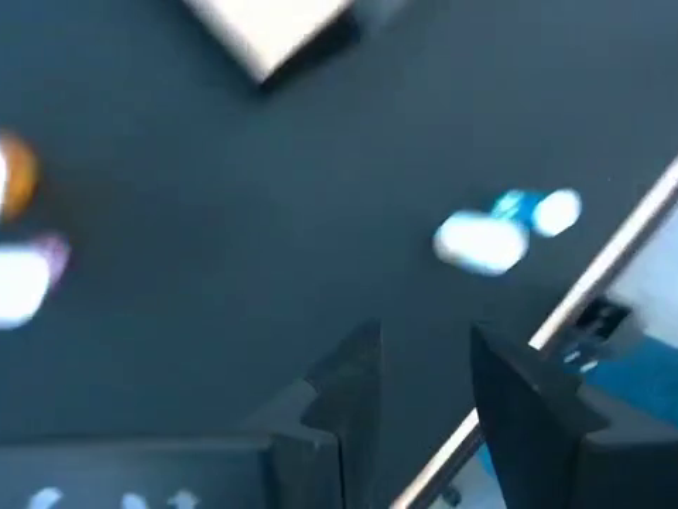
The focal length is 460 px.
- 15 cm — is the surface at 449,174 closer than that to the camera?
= no
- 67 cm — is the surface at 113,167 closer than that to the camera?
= yes
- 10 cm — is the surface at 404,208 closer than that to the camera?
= no
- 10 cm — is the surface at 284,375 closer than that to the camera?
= no
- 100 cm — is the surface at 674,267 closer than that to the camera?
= no
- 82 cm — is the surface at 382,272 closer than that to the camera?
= yes
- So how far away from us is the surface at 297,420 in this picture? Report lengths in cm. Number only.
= 6.1
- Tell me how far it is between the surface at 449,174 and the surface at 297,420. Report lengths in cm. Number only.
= 31.3
